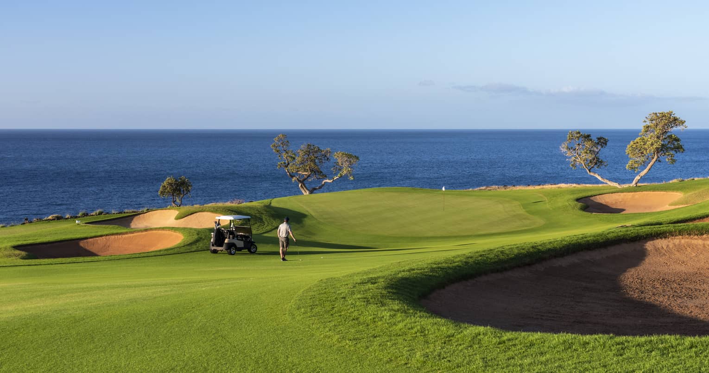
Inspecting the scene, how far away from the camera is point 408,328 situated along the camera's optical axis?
9320mm

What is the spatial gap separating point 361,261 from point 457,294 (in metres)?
6.35

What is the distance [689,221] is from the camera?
79.5 ft

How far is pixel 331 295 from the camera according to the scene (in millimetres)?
11531

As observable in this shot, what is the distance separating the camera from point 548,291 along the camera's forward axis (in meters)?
14.2

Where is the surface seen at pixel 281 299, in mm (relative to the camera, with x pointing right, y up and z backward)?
(-1480, -2298, -11219)

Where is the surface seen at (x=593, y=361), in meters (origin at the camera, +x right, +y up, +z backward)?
(3.29, -2.41, -7.61)

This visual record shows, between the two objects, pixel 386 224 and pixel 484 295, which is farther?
pixel 386 224

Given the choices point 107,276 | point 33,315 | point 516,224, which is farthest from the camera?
point 516,224

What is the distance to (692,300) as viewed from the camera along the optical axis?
13734mm

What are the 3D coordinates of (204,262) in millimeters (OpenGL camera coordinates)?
(-5735, -2907, -21094)

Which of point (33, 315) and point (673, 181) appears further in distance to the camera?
point (673, 181)

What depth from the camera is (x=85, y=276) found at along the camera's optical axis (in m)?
17.5

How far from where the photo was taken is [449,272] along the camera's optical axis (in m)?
14.1

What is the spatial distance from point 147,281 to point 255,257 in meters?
7.46

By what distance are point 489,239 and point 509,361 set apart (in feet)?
65.4

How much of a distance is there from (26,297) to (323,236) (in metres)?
18.0

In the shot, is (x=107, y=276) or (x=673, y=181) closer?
(x=107, y=276)

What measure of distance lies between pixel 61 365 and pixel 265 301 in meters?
4.06

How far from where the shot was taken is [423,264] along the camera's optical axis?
14945 mm

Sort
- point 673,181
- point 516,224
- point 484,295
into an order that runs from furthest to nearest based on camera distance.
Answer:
point 673,181 → point 516,224 → point 484,295

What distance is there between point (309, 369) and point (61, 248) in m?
21.9

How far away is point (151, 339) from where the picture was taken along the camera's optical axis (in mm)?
8820
